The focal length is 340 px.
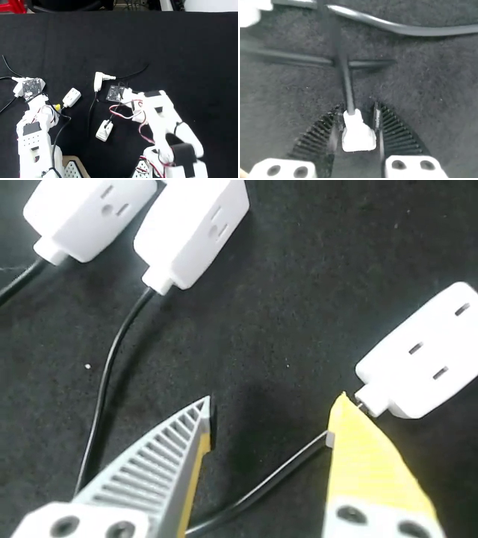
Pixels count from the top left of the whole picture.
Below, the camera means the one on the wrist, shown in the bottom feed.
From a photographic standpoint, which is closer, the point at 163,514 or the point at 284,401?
the point at 163,514

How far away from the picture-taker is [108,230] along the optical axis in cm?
14.8

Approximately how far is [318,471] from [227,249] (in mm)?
103

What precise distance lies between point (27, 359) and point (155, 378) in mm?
59

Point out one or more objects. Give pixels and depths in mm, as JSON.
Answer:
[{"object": "white socket", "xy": [430, 363], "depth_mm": 124}]

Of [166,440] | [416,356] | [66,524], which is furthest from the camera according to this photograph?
[416,356]

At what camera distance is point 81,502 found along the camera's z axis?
0.263 ft

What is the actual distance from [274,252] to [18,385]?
0.129m

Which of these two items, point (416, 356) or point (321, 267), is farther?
point (321, 267)

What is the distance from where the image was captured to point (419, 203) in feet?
0.493

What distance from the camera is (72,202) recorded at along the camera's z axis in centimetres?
13.1

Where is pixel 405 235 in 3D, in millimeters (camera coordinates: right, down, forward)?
(76, -52, 149)

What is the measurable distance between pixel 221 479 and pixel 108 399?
59 millimetres

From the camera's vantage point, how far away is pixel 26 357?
0.153 meters

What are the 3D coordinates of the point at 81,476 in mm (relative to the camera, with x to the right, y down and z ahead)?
(-62, 51, 142)

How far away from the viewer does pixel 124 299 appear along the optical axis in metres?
0.154

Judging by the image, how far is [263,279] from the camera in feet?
0.493

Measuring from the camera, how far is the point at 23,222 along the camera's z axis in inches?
6.34
